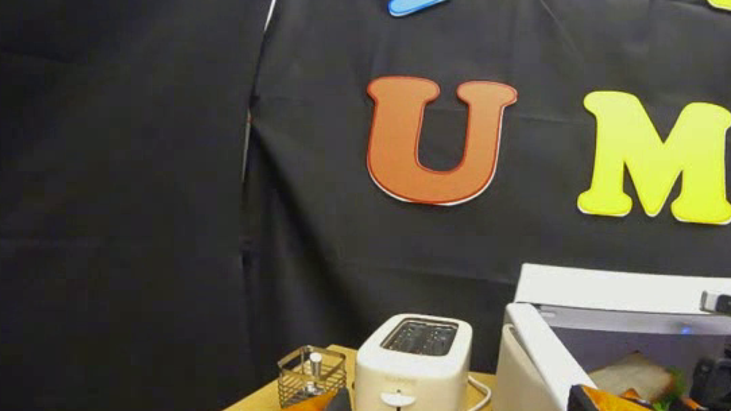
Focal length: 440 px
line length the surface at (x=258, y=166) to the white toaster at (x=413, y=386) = 717 mm
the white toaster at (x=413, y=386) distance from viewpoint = 410 mm
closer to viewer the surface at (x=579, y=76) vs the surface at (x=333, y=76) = the surface at (x=579, y=76)
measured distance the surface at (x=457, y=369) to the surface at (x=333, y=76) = 769 mm
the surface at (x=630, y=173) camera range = 727 mm
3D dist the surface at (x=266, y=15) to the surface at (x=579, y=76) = 752 mm
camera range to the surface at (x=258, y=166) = 984 mm
